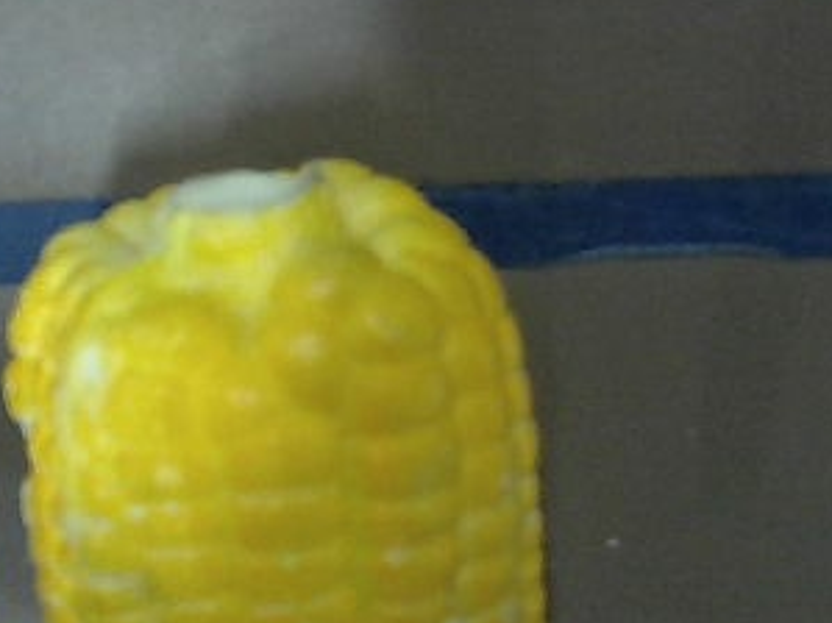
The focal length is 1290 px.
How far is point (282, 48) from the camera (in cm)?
14.9
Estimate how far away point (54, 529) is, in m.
0.121
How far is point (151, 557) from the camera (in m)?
0.116
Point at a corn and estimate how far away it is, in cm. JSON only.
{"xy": [271, 401], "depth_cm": 11.2}
